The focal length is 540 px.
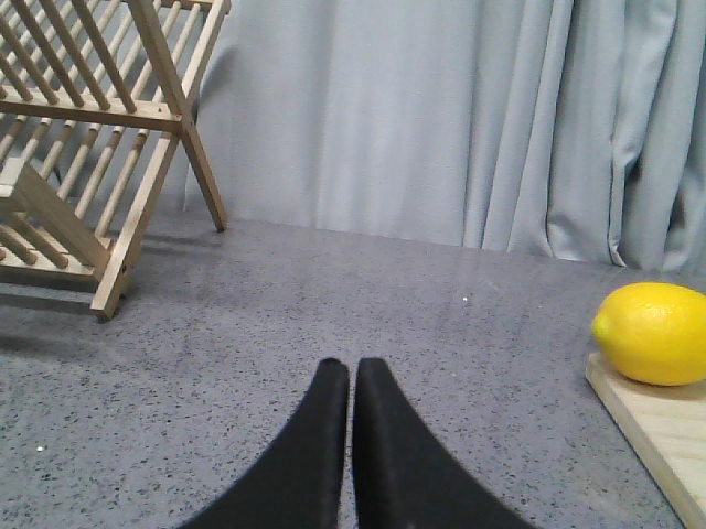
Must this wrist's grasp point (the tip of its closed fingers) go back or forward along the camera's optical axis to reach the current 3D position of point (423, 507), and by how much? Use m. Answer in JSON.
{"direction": "back", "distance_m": 0.051}

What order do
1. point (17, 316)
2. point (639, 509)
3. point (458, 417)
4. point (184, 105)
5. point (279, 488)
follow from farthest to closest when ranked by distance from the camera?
point (184, 105), point (17, 316), point (458, 417), point (639, 509), point (279, 488)

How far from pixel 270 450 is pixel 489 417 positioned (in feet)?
0.920

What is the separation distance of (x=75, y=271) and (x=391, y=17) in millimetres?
477

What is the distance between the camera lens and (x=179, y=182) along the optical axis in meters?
0.721

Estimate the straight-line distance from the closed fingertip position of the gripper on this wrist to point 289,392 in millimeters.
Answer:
230

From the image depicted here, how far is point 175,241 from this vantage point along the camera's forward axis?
605 mm

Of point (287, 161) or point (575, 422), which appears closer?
point (575, 422)

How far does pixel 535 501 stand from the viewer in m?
0.265

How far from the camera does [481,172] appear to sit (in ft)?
2.309

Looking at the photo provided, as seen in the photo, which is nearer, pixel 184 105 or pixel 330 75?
pixel 184 105

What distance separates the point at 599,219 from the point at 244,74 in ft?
1.569

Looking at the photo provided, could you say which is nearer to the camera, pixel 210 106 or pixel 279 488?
pixel 279 488

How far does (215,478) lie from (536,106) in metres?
0.560

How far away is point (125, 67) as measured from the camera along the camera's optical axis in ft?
1.797

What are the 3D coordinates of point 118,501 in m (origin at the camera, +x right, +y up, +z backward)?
(-0.102, -0.113, -0.238)

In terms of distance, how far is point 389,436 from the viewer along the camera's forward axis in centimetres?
8.3

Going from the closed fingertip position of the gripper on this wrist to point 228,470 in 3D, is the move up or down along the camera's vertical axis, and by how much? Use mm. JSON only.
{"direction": "down", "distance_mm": 77}

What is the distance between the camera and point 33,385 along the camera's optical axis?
1.037 ft

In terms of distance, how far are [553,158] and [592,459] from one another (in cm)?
46.2

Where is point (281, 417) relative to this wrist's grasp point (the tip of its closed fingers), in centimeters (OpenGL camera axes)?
(-4.0, -6.7, -19.4)

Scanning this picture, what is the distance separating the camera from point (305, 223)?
737 mm

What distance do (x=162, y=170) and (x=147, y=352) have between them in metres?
0.168

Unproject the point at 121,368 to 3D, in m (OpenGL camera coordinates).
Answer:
(-0.145, -0.079, -0.343)

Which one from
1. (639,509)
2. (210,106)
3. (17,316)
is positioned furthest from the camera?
(210,106)

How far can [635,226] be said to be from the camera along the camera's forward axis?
0.692m

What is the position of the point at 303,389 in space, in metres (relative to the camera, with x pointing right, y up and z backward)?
(-0.031, -0.092, -0.341)
